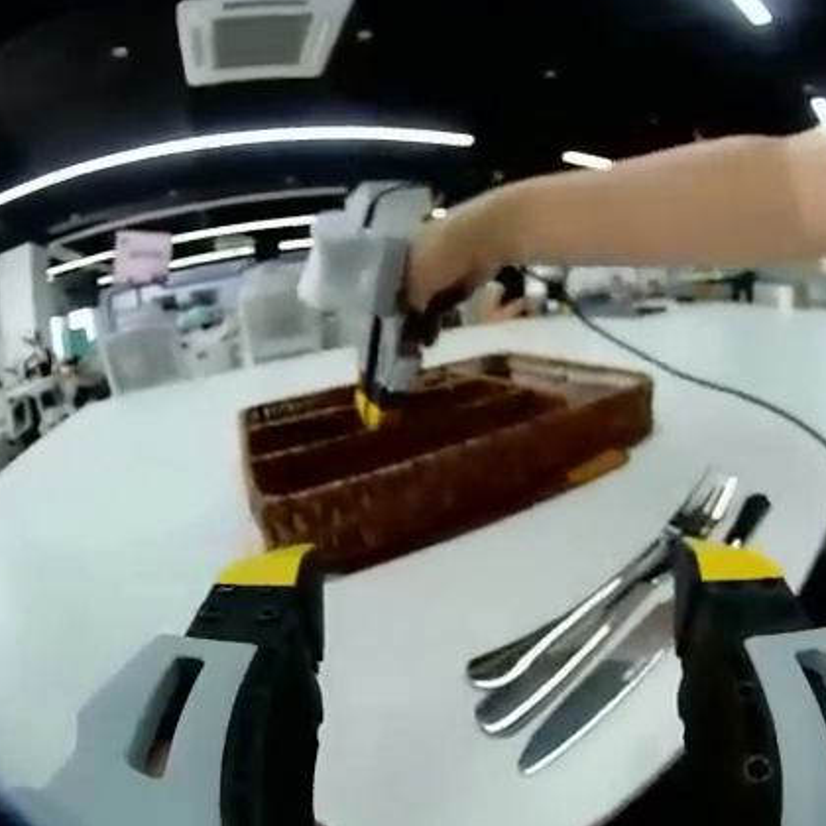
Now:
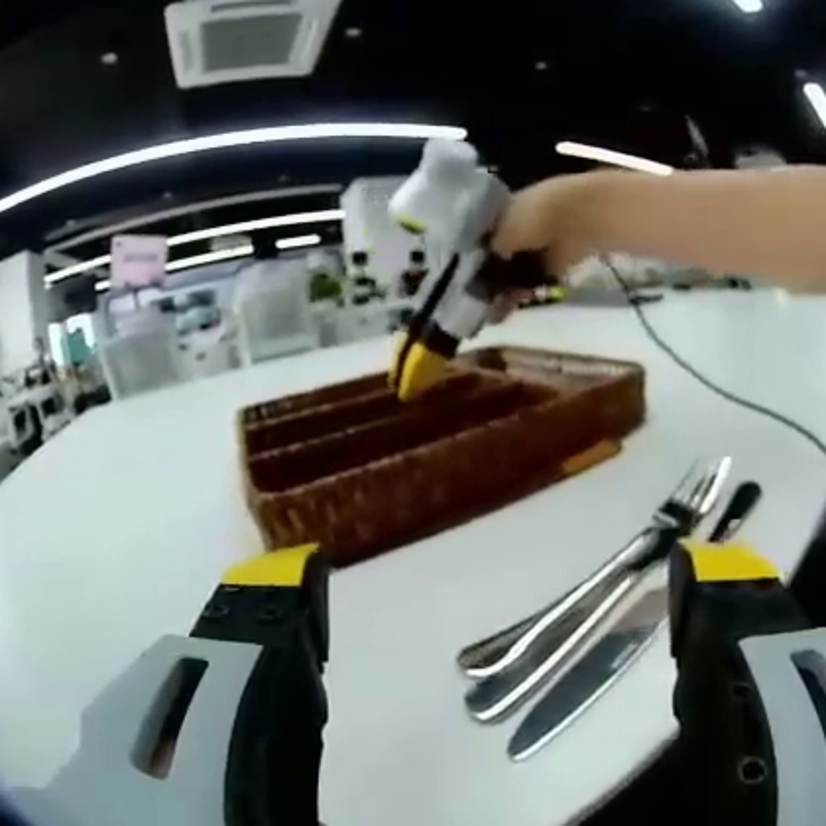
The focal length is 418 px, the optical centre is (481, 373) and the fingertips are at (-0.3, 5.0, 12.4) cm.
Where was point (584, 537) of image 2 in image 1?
[593, 547]
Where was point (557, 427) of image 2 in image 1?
[564, 437]
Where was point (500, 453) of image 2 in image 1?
[512, 460]
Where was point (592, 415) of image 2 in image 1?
[599, 426]
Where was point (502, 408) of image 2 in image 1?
[511, 415]
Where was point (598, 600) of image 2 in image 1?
[609, 613]
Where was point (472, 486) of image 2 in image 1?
[483, 493]
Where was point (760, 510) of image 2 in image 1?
[767, 523]
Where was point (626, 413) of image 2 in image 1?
[633, 424]
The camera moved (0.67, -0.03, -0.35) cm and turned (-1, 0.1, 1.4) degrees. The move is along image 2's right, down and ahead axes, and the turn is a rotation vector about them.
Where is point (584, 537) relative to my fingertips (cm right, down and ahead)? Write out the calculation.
Match in image 1: (593, 547)
Lens distortion: too large to triangulate
Estimated depth ≈ 22.2 cm
Right of the camera ≈ 5.9 cm
Down from the camera ≈ 9.4 cm
From the fingertips = (right, down, depth) - fingertips = (5.9, 9.4, 22.2) - (-0.3, 5.0, 12.4) = (6.2, 4.4, 9.8) cm
Between the fingers? no
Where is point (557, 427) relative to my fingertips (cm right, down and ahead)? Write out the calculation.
Match in image 1: (564, 437)
Lens distortion: small
With the camera's turn undone = (564, 437) rotated by (1, -0.1, -1.4) degrees = (564, 428)
Parallax in x = 564 - 557 = 7 px, too small to triangulate
Estimated depth ≈ 30.8 cm
Right of the camera ≈ 5.7 cm
Down from the camera ≈ 4.1 cm
From the fingertips = (right, down, depth) - fingertips = (5.7, 4.1, 30.8) - (-0.3, 5.0, 12.4) = (6.0, -0.9, 18.4) cm
Between the fingers? no
